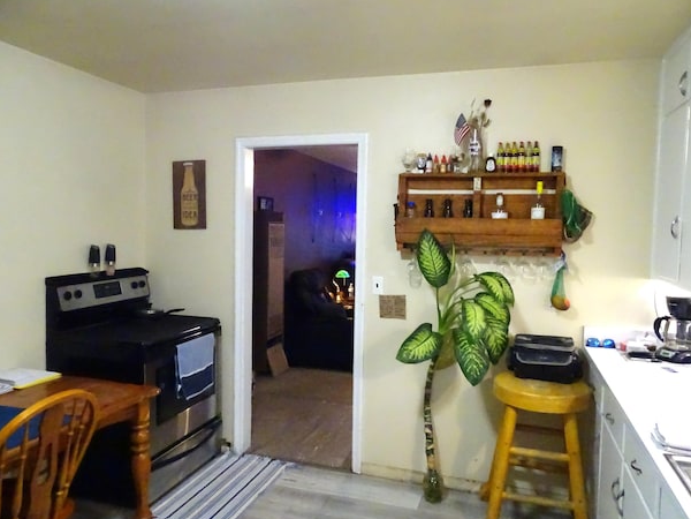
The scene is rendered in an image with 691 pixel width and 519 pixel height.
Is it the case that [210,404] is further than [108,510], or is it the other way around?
[210,404]

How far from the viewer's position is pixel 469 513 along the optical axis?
2.61 metres

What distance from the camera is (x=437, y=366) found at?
2.82m

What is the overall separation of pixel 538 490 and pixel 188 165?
2777mm

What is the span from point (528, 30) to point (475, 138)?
0.60 meters

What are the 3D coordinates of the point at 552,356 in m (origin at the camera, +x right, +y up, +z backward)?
(0.97, -0.46, -2.40)

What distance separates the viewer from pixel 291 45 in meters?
2.39

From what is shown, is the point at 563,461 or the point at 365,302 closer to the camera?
the point at 563,461

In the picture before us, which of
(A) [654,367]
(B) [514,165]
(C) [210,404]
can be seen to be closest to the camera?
(A) [654,367]

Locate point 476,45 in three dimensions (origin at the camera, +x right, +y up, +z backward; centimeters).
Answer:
(60, 98, -234)

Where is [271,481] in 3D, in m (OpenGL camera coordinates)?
(-0.43, -1.27, -2.94)

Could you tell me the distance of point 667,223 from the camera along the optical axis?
90.4 inches

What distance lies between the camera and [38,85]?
2.62 metres

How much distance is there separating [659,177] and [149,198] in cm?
296

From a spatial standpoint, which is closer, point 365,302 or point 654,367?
point 654,367

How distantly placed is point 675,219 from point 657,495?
1319mm

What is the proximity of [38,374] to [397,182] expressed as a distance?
2042mm

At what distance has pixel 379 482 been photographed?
294 centimetres

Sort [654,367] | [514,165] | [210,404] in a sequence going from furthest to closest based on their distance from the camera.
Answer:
[210,404]
[514,165]
[654,367]

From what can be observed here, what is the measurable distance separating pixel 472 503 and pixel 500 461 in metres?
0.50

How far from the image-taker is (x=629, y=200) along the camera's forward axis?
8.30ft

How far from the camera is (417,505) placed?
2.69 meters

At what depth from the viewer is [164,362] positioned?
8.82 ft
